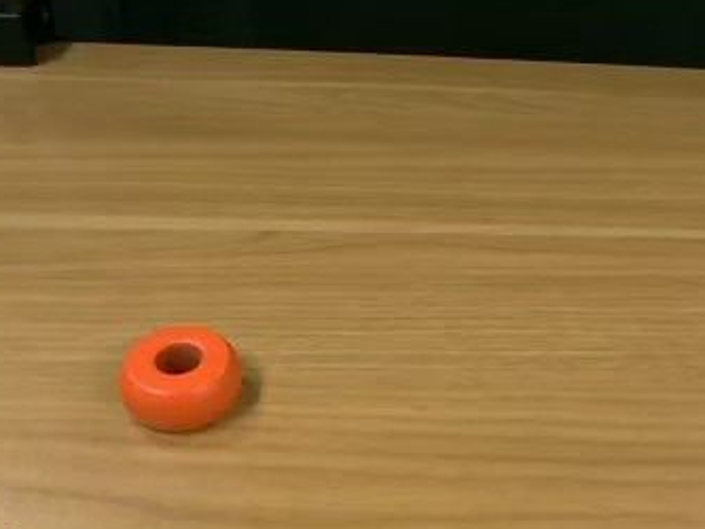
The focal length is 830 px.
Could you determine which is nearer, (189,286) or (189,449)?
(189,449)

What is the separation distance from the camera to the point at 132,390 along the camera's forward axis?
0.973ft

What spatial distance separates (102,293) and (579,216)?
0.787ft

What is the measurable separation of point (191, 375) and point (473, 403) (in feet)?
0.347

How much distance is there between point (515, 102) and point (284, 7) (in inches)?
10.29

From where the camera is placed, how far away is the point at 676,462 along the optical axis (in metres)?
0.290

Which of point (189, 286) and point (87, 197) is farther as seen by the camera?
point (87, 197)

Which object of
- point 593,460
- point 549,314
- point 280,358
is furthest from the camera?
point 549,314

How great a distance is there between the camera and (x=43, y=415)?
31.0cm

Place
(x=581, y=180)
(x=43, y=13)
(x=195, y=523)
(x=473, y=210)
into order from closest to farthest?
(x=195, y=523), (x=473, y=210), (x=581, y=180), (x=43, y=13)

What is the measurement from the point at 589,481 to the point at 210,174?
26.8cm

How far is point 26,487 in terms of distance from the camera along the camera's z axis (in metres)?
0.282

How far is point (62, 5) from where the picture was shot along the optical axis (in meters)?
0.735

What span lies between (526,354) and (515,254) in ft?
0.240

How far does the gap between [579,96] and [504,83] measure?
0.171ft

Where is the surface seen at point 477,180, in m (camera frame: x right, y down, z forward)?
(0.070, -0.047, 0.458)

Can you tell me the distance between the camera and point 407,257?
397mm

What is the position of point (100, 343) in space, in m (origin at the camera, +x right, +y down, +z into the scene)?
(-0.101, 0.032, 0.343)

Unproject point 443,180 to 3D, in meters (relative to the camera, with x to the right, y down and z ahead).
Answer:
(0.051, -0.046, 0.458)

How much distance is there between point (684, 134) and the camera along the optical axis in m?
0.515

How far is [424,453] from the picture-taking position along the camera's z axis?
29.4 centimetres

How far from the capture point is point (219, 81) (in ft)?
1.830

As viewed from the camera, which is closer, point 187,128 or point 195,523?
point 195,523
